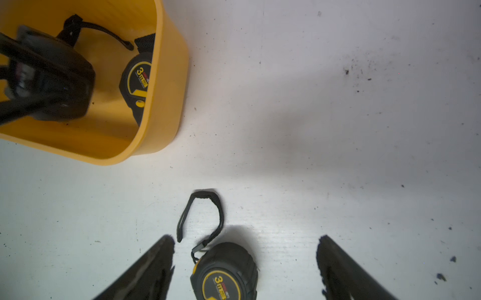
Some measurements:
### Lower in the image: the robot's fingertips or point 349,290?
point 349,290

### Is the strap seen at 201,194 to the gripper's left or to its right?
left

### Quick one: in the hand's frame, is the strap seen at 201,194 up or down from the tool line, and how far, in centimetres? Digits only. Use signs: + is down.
4

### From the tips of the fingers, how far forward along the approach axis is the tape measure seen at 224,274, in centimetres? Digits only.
3

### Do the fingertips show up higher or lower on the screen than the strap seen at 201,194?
lower

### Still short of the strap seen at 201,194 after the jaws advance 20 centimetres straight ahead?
no

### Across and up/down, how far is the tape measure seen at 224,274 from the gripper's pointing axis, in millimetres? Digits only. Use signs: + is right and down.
(-17, 75)

